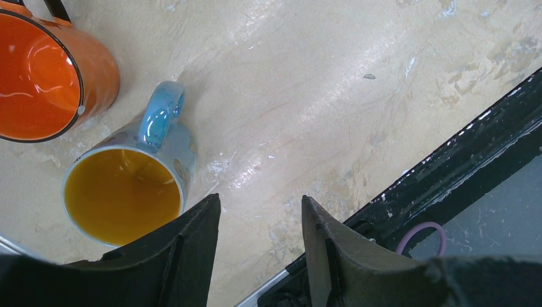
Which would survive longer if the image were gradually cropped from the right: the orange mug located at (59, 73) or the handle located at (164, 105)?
the orange mug
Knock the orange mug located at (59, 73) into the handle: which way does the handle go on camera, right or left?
right
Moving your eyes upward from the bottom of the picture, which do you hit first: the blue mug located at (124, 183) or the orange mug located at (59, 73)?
the blue mug
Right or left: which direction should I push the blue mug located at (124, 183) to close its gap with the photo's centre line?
right
